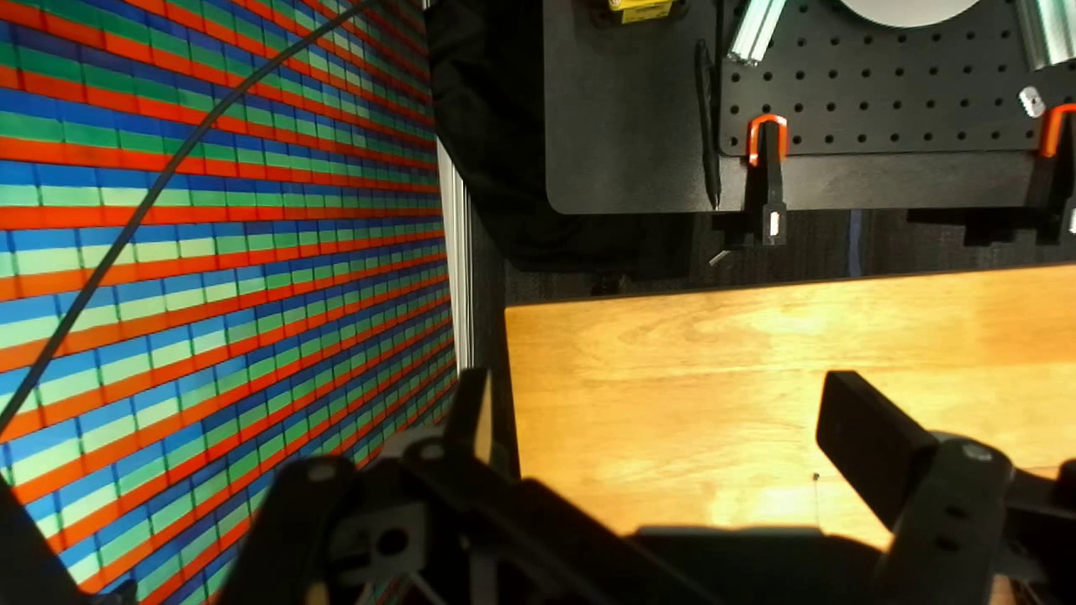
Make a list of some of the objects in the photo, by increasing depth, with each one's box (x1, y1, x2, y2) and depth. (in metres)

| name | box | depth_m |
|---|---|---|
| black perforated board | [720, 0, 1076, 155] | 0.498 |
| orange and black clamp | [744, 113, 789, 245] | 0.500 |
| black cloth | [425, 0, 692, 279] | 1.116 |

